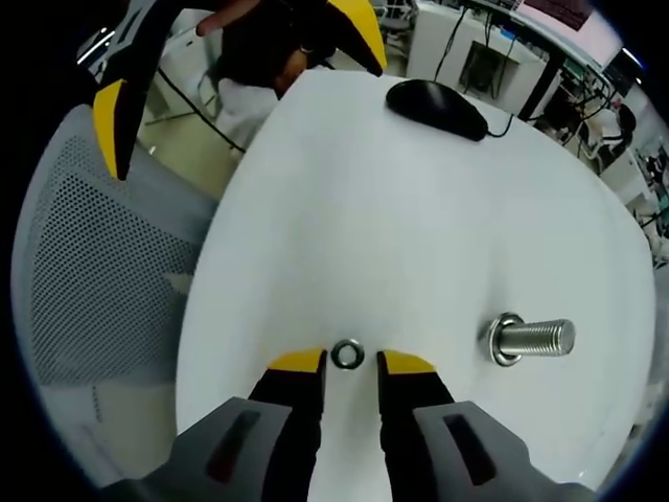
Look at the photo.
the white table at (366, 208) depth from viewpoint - 15.1cm
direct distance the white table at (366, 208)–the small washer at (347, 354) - 9.6cm
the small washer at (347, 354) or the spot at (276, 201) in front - the small washer at (347, 354)
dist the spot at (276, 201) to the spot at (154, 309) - 13.3cm
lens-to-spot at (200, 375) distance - 11.6cm
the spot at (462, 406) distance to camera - 5.2cm
